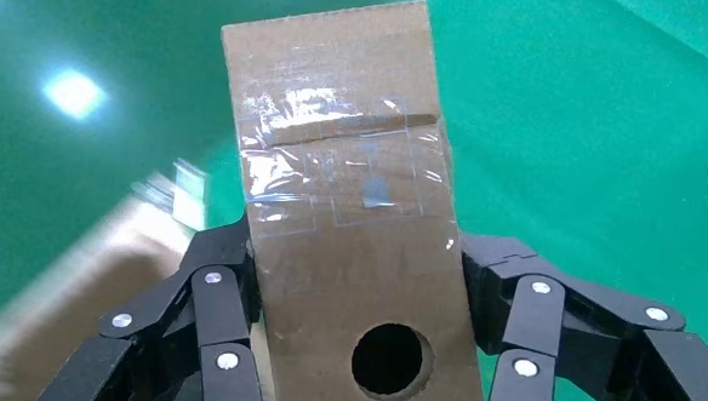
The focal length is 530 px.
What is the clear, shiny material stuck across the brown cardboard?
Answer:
Clear packing tape
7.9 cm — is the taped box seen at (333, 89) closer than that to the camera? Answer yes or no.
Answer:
No.
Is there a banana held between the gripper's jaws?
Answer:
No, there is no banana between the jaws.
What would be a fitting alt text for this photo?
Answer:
A black robotic gripper holds a brown cardboard box with a round hole over a green surface.
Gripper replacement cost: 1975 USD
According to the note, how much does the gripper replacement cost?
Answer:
1975 USD
